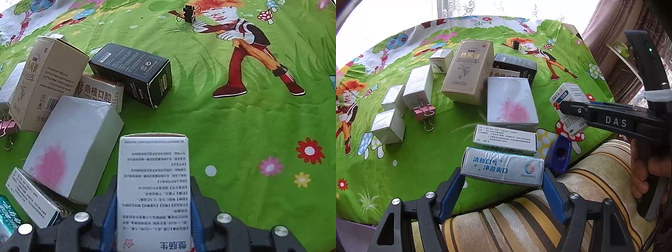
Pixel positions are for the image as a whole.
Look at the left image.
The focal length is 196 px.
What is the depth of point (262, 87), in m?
0.191
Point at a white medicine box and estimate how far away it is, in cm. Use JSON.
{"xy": [154, 195], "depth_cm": 9.6}
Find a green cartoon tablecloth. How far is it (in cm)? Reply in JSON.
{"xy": [262, 129], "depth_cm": 16.8}
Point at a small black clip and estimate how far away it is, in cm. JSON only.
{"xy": [188, 13], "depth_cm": 26.2}
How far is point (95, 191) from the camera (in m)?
0.167
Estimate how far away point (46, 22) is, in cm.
40.6
